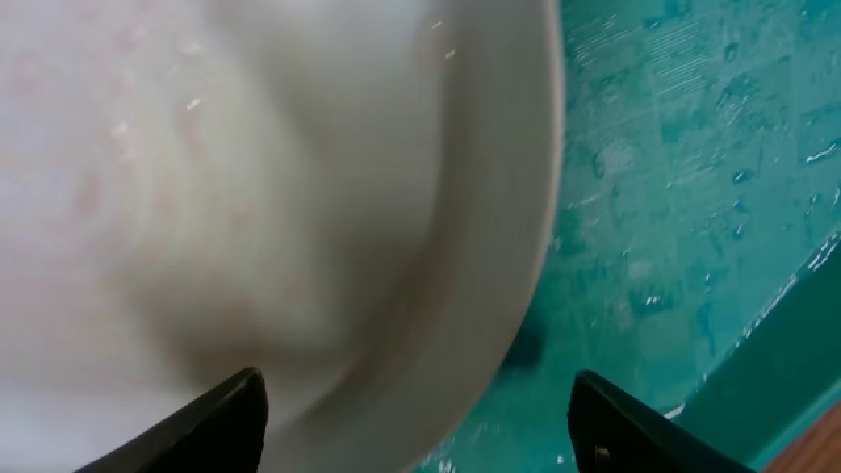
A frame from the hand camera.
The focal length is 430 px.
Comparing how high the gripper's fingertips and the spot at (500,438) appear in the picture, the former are higher.
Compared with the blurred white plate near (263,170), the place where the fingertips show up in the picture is lower.
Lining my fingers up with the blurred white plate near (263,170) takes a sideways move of 0.03 m left.
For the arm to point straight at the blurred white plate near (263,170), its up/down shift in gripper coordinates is 0.05 m up.
